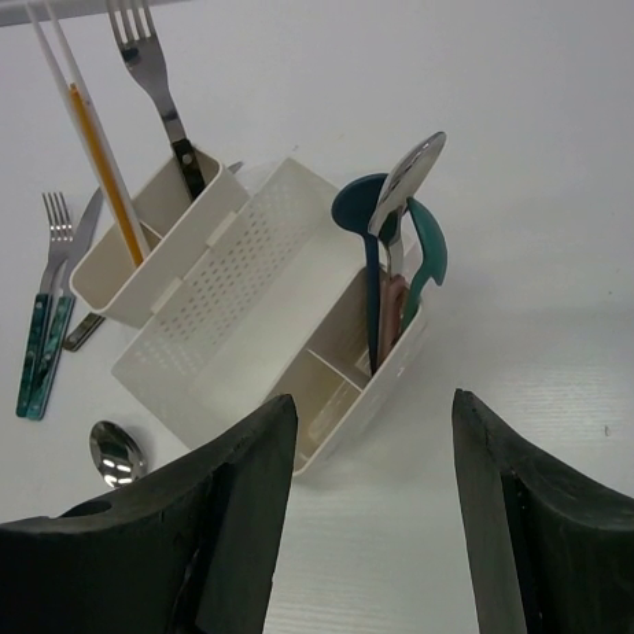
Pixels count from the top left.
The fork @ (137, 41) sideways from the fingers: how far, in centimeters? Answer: 14.2 to the left
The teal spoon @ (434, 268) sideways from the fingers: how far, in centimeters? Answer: 2.5 to the right
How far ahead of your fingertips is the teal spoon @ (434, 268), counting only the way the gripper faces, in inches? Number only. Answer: 4.0
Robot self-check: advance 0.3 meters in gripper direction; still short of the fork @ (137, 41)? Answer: No.
